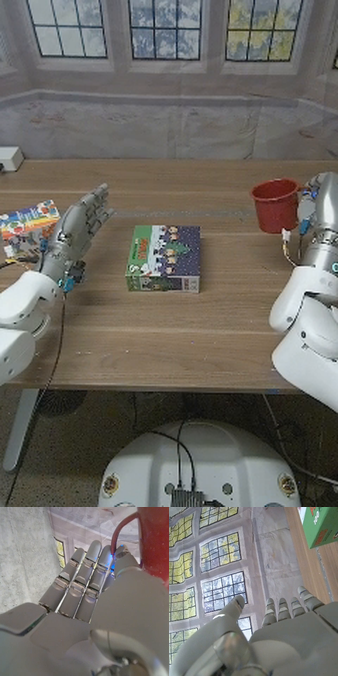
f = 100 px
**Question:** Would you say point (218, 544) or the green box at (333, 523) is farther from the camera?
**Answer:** point (218, 544)

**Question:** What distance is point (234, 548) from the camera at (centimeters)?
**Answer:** 64.2

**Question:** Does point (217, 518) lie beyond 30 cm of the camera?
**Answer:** Yes

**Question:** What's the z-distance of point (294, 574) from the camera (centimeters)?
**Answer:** 50.9

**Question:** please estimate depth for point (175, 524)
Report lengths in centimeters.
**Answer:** 91.1

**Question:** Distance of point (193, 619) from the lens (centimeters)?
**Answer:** 70.3

